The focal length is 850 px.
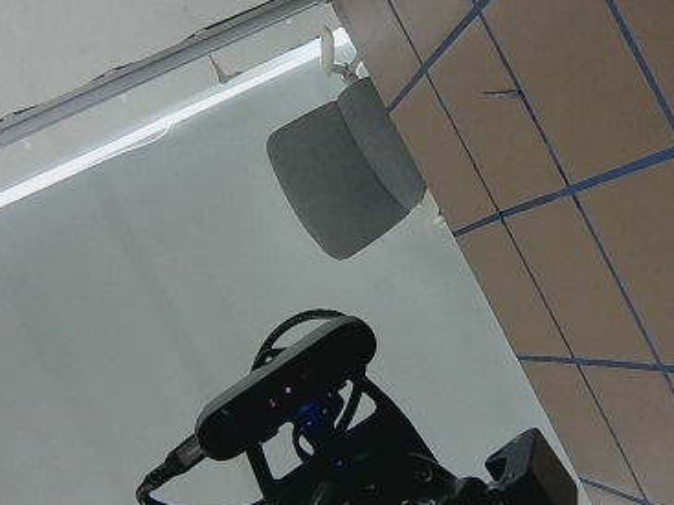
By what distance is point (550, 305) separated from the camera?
122.0cm

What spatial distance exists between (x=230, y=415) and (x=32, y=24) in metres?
2.475

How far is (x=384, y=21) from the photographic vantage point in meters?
1.275

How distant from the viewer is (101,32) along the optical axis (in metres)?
2.597

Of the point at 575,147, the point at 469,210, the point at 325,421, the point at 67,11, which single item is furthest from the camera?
the point at 67,11

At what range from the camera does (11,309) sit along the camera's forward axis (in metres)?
2.400

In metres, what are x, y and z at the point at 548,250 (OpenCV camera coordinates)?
(0.283, -0.002, 1.136)

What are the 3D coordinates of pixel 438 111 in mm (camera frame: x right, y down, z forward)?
(149, -208, 1253)

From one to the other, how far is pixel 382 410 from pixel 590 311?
0.803 meters

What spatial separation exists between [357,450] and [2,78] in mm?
2480

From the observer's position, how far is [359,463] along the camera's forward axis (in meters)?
0.345

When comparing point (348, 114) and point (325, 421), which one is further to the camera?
point (348, 114)

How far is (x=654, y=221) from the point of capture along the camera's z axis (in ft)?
2.842

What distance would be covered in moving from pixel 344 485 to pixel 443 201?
1.108 meters

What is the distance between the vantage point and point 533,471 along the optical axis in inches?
10.79

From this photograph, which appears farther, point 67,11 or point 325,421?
point 67,11

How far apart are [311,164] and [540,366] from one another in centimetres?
103.6

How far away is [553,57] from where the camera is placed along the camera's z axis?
0.892 metres

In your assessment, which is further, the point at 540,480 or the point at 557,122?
the point at 557,122

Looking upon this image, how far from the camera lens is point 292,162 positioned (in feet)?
7.353

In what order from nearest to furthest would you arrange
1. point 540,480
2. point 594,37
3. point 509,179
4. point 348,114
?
1. point 540,480
2. point 594,37
3. point 509,179
4. point 348,114

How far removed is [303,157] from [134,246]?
0.579 metres

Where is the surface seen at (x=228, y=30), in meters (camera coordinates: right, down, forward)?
(-0.181, -0.372, 1.445)
